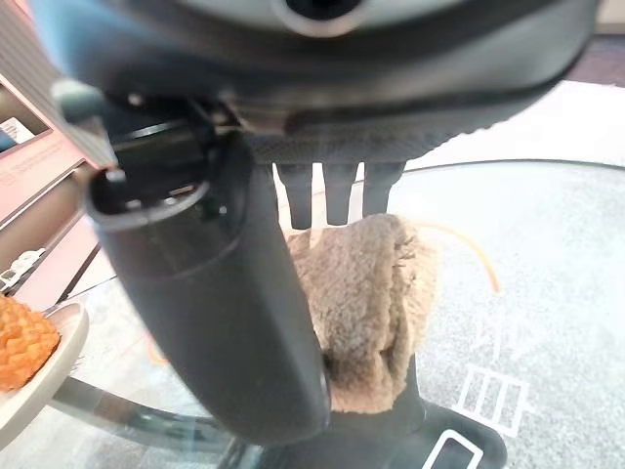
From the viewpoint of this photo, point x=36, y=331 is 324 mm away.
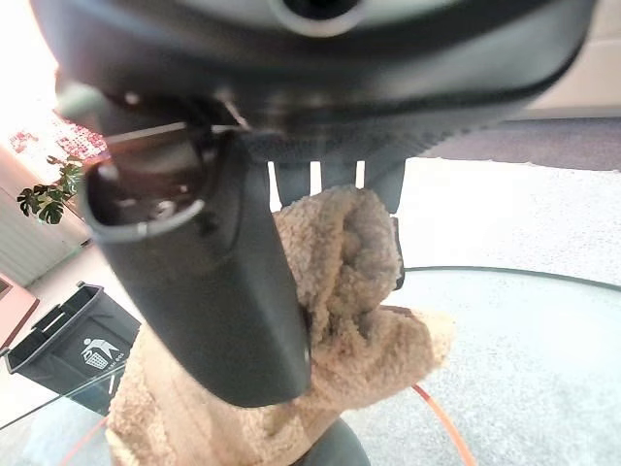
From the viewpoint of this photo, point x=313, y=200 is 84 mm away.
